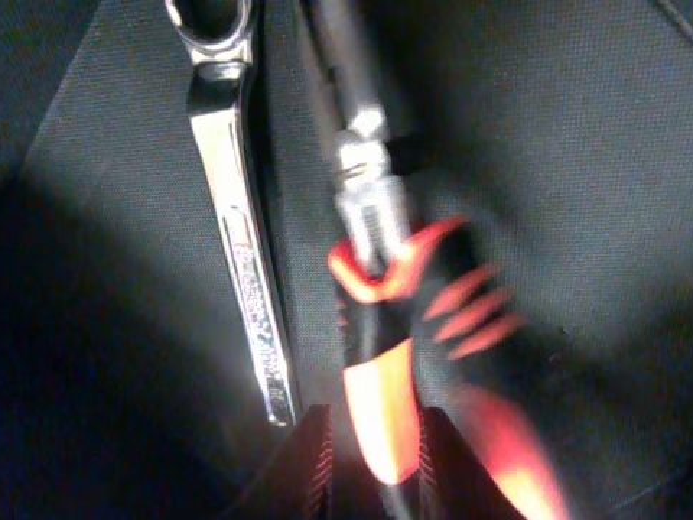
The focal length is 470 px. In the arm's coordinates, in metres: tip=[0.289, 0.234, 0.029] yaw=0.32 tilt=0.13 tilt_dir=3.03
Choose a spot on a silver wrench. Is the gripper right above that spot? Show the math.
Silver wrench: at (212, 23)
Going straight down, the gripper lands at: (382, 380)
Offset right in the picture ≈ -0.039 m
Offset up in the picture ≈ 0.077 m
Picture right, in the arm's axes = (cos(yaw), sin(yaw)) = (cos(0.32), sin(0.32)) = (0.949, 0.315)
Picture up, in the arm's axes = (-sin(yaw), cos(yaw)) = (-0.315, 0.949)
Move = offset right * picture right + offset up * picture up = -0.039 * (0.949, 0.315) + 0.077 * (-0.315, 0.949) = (-0.061, 0.061) m
Goal = tip + move = (0.289, 0.234) + (-0.061, 0.061) = (0.228, 0.295) m
Length of the move = sqrt((-0.061)^2 + 0.061^2) = 0.086 m
Lined up (within 0.02 m)? 0.086 >= 0.02, so no
